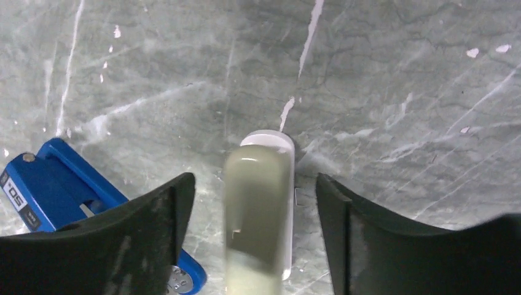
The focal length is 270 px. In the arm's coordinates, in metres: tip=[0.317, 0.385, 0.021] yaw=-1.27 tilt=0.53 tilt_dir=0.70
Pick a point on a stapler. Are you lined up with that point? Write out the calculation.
Stapler: pixel (58, 192)
Going straight down, the gripper lands at: (255, 179)
Gap right in the image ~ -0.121 m
Gap up in the image ~ -0.014 m
Image right, in the arm's axes = (cos(yaw), sin(yaw)) = (cos(-1.27), sin(-1.27)) = (0.296, -0.955)
Image up, in the arm's axes = (-sin(yaw), cos(yaw)) = (0.955, 0.296)
Move = gap right * image right + gap up * image up = -0.121 * (0.296, -0.955) + (-0.014) * (0.955, 0.296) = (-0.049, 0.111) m
Target = tip + move = (0.317, 0.385) + (-0.049, 0.111) = (0.268, 0.496) m
Length of the move = sqrt((-0.049)**2 + 0.111**2) = 0.121 m
Lined up (within 0.02 m)? 0.121 >= 0.02, so no
